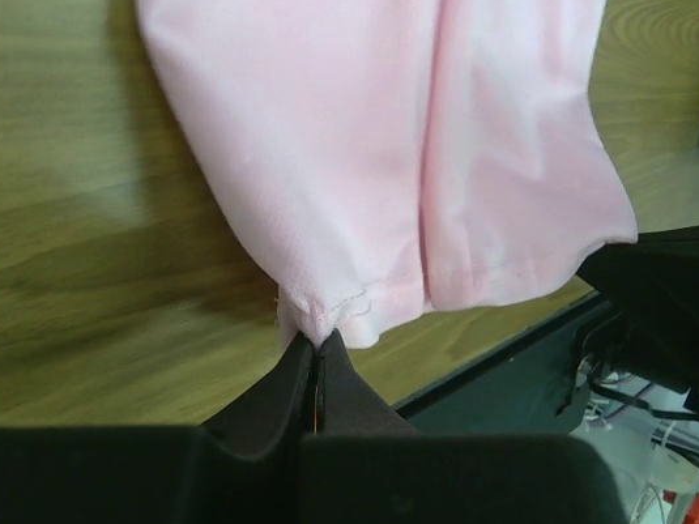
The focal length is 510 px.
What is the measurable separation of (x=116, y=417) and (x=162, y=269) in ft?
0.163

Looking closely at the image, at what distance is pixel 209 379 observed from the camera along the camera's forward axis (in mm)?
178

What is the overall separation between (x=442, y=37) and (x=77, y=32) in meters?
0.131

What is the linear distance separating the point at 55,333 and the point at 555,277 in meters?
0.205

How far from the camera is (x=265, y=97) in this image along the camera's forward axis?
0.154m

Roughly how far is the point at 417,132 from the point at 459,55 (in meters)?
0.036

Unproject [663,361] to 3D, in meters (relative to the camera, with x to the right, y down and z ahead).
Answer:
(0.262, 0.083, 0.427)

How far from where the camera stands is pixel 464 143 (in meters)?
0.219

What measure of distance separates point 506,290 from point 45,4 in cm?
20.0

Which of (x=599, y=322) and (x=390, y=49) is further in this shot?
(x=599, y=322)

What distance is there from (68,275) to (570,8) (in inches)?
9.72

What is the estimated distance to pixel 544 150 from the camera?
0.826 feet

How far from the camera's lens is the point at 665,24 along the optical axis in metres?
0.347

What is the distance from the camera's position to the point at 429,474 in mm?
32

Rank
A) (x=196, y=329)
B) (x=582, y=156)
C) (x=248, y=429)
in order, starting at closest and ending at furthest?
(x=248, y=429) → (x=196, y=329) → (x=582, y=156)

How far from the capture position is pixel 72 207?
0.431 ft

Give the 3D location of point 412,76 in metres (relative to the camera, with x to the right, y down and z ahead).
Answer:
(0.023, -0.068, 0.191)

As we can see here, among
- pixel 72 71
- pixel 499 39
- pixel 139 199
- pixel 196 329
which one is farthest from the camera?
pixel 499 39

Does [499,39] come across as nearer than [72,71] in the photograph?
No

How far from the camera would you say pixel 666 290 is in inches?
9.10

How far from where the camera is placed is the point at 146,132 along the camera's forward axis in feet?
0.456

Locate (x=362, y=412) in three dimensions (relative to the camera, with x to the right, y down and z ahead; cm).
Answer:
(0.2, 2.5, 8.5)

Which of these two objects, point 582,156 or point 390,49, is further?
point 582,156
